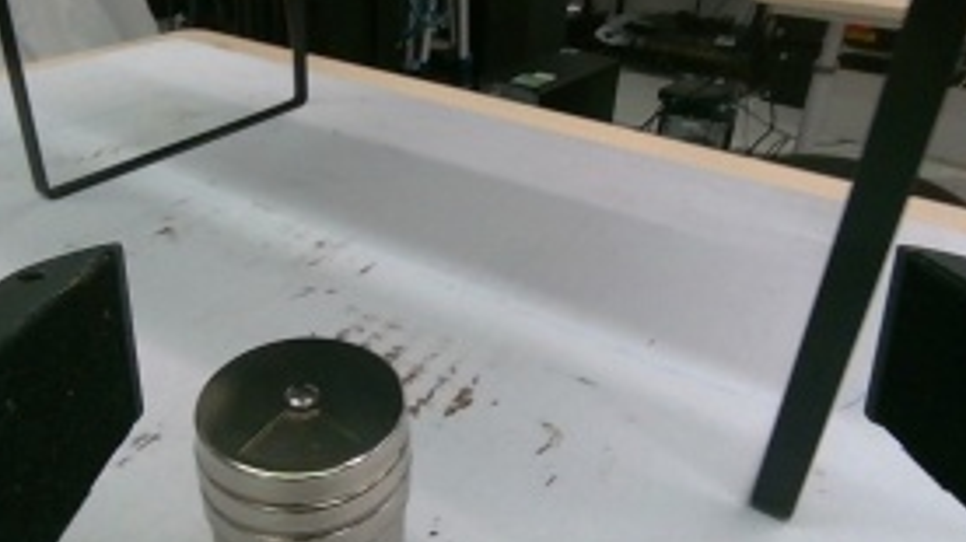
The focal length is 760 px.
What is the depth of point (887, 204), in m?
0.17
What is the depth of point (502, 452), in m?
0.24
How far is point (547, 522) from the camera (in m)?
0.22
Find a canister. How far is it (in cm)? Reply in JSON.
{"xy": [302, 494], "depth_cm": 13.1}
